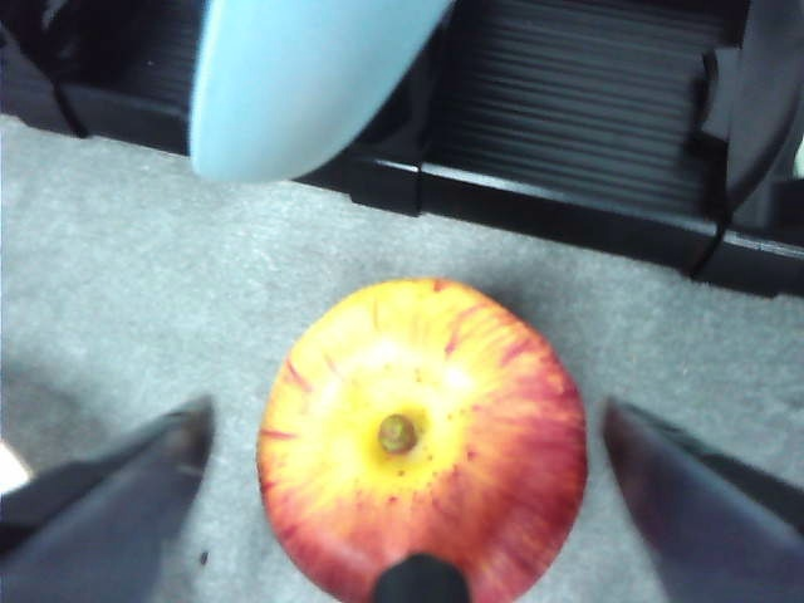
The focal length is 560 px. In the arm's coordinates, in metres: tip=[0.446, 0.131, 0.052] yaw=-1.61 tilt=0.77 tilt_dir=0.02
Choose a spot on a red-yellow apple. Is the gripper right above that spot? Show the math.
Red-yellow apple: pixel (421, 432)
Going straight down, the gripper lands at: (411, 409)
Gap right in the image ≈ 0.003 m
Gap up in the image ≈ -0.010 m
Image right, in the arm's axes = (cos(yaw), sin(yaw)) = (cos(-1.61), sin(-1.61)) = (-0.039, -0.999)
Image up, in the arm's axes = (-sin(yaw), cos(yaw)) = (0.999, -0.039)
Move = gap right · image right + gap up · image up = 0.003 · (-0.039, -0.999) + (-0.010) · (0.999, -0.039) = (-0.010, -0.003) m
Target = tip + move = (0.446, 0.131) + (-0.010, -0.003) = (0.436, 0.128) m
Distance to move = √((-0.010)² + (-0.003)²) = 0.010 m
Lined up (within 0.02 m)? 0.010 < 0.02, so yes
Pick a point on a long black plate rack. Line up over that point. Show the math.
Long black plate rack: pixel (565, 138)
Going straight down, the gripper lands at: (411, 409)
Gap right in the image ≈ 0.049 m
Gap up in the image ≈ 0.095 m
Image right, in the arm's axes = (cos(yaw), sin(yaw)) = (cos(-1.61), sin(-1.61)) = (-0.039, -0.999)
Image up, in the arm's axes = (-sin(yaw), cos(yaw)) = (0.999, -0.039)
Move = gap right · image right + gap up · image up = 0.049 · (-0.039, -0.999) + 0.095 · (0.999, -0.039) = (0.093, -0.053) m
Target = tip + move = (0.446, 0.131) + (0.093, -0.053) = (0.539, 0.078) m
Distance to move = √(0.093² + (-0.053)²) = 0.107 m
Already lined up (within 0.02 m)? 0.107 ≥ 0.02, so no
